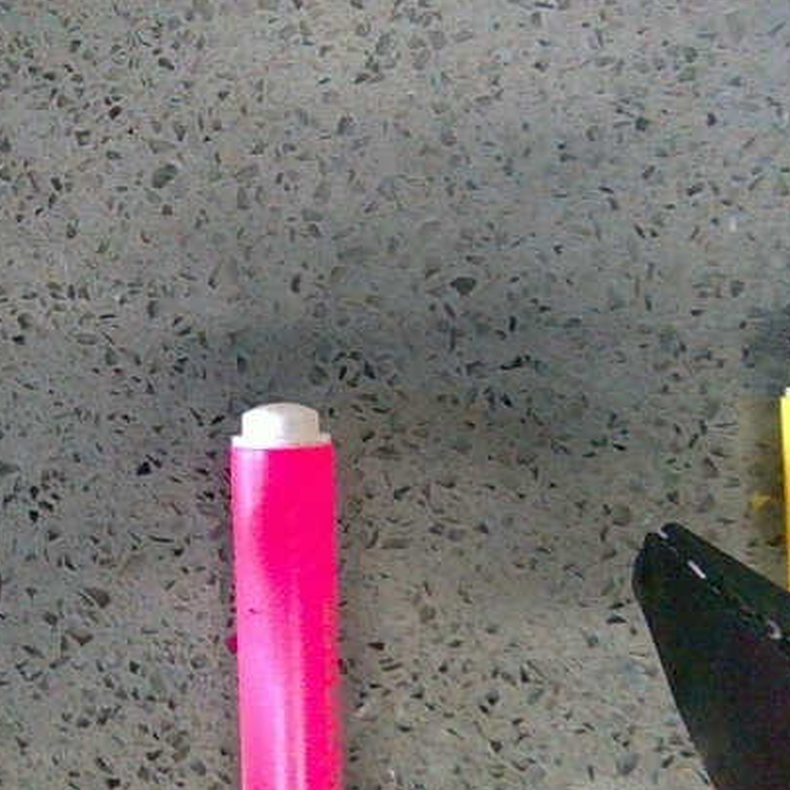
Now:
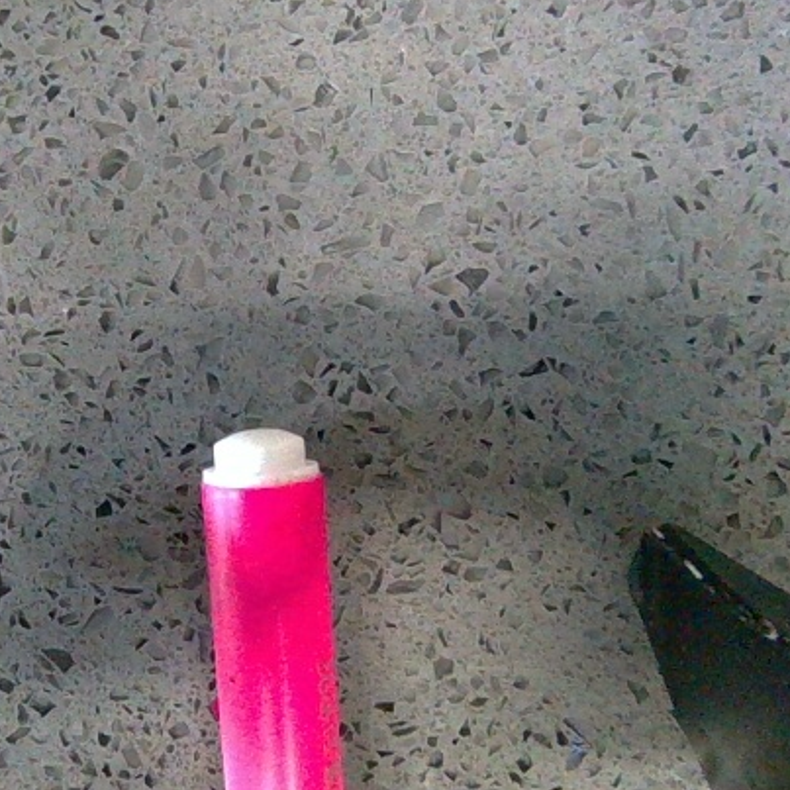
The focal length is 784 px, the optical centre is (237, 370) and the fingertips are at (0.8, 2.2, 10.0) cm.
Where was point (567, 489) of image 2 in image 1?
[536, 466]
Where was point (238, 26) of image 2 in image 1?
[275, 64]
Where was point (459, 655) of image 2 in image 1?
[441, 604]
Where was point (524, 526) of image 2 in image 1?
[499, 496]
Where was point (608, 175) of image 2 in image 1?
[580, 204]
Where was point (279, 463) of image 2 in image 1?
[296, 433]
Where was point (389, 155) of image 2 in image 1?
[397, 179]
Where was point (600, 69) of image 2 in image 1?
[576, 116]
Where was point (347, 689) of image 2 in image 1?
[345, 629]
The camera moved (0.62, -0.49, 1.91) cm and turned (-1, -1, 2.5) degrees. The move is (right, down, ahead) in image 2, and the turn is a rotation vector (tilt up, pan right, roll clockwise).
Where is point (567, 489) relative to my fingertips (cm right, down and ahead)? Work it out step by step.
In image 1: (536, 466)
Lens distortion: small
With the camera's turn undone = (536, 466) rotated by (1, 1, -2.5) degrees = (555, 439)
Shift in y = 439 - 489 = -50 px
Pixels from centre = 439 - 370 = 69 px
Depth = (focal length * move down - pixels from centre * move ahead) / shift = (784 * (-0.49) - 69 * 1.91) / (-50) = (-384.16 - 131.79) / (-50) = -515.95 / (-50) = 10.3 cm
Right of the camera = (x - centre x) * depth / focal length = (567 - 237) * 10.3 / 784 = 4.3 cm
Down from the camera = (y - centre y) * depth / focal length = (489 - 370) * 10.3 / 784 = 1.6 cm
From the fingertips = (right, down, depth) - fingertips = (4.3, 1.6, 10.3) - (0.8, 2.2, 10.0) = (3.5, -0.6, 0.3) cm
Between the fingers? maybe
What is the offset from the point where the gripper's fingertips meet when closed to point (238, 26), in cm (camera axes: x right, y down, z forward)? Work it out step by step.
In image 1: (275, 64)
Lens distortion: small
With the camera's turn undone = (275, 64) rotated by (1, 1, -2.5) degrees = (275, 46)
Shift in x = 275 - 238 = 37 px
Pixels from centre = 275 - 237 = 38 px
Depth = (focal length * move right - pixels from centre * move ahead) / shift = (784 * 0.62 - 38 * 1.91) / 37 = (486.08 - 72.58) / 37 = 413.5 / 37 = 11.2 cm
Right of the camera = (x - centre x) * depth / focal length = (238 - 237) * 11.2 / 784 = 0.0 cm
Down from the camera = (y - centre y) * depth / focal length = (26 - 370) * 11.2 / 784 = -4.9 cm
From the fingertips = (right, down, depth) - fingertips = (0.0, -4.9, 11.2) - (0.8, 2.2, 10.0) = (-0.8, -7.1, 1.2) cm
Between the fingers? no
